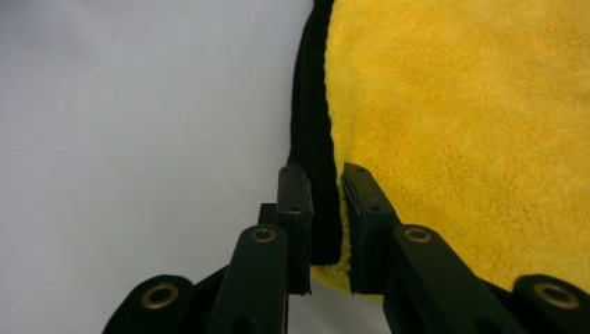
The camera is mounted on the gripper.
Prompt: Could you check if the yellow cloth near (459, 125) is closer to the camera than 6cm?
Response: no

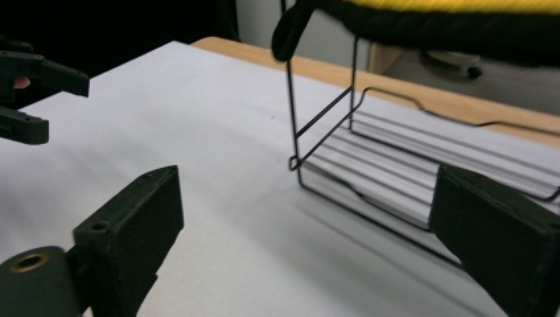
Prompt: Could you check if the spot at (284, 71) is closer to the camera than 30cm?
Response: no

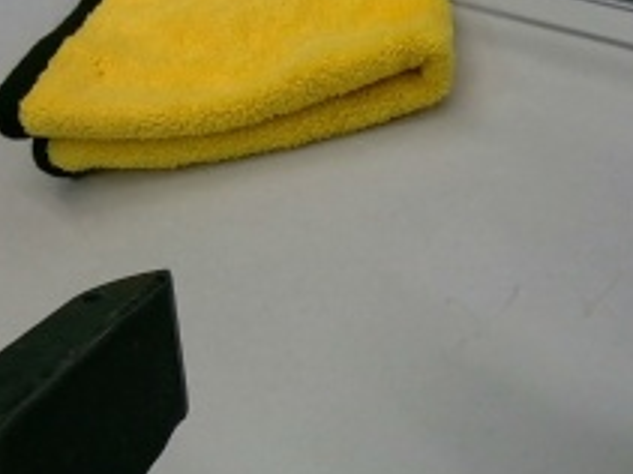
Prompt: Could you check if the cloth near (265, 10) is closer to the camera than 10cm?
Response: no

